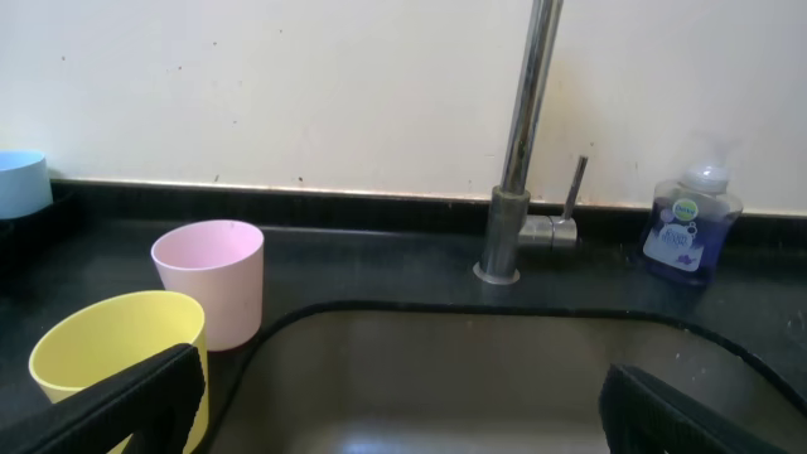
What would the camera-frame (x forward, y left, z up) coordinates of the blue soap bottle be, in inches, if you shifted the origin to the gripper's fingertips? Answer: (12.7, -11.9, 2.2)
Compute the offset of the faucet from the fingertips (where they meet when closed) in the camera frame, x forward, y left, z up, in inches. Answer: (12.2, -4.5, 1.4)
